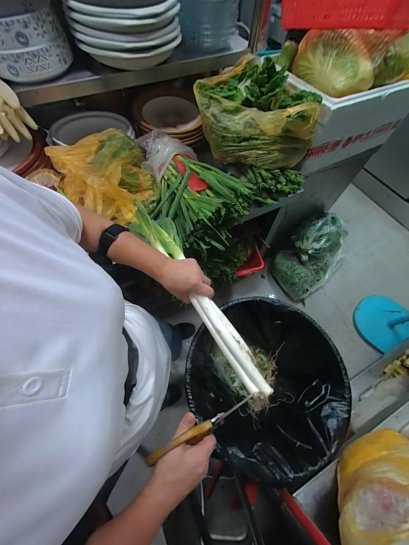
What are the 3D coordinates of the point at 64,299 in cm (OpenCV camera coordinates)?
(-13.0, 2.5, 18.7)

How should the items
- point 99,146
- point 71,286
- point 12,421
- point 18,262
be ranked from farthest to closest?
point 99,146
point 71,286
point 18,262
point 12,421

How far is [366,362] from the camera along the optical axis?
139.0 cm

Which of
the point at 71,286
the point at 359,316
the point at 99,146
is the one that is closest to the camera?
the point at 71,286

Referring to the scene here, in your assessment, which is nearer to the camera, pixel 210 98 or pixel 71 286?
pixel 71 286

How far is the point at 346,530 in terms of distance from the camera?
40.0cm

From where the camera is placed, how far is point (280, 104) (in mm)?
691

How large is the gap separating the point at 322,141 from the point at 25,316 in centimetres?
102.4

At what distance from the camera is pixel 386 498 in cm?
37.9

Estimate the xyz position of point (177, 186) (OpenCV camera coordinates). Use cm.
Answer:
(-9.2, -29.4, 69.5)

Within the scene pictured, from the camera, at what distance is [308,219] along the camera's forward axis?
1516mm

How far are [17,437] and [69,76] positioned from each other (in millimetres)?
958

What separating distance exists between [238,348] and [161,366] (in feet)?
0.534

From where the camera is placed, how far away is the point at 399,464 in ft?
1.641

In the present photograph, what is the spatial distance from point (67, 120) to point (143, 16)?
574 millimetres

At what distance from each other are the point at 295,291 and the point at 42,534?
1484 millimetres

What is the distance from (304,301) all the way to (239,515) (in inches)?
49.17

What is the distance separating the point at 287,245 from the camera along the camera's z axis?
5.514 ft

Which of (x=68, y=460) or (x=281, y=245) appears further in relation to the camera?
(x=281, y=245)

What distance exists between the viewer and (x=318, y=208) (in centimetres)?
142.8

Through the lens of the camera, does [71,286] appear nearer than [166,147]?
Yes

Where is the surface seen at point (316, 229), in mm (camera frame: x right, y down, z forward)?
(751, -286, 1357)

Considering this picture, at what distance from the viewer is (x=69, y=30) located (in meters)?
0.647
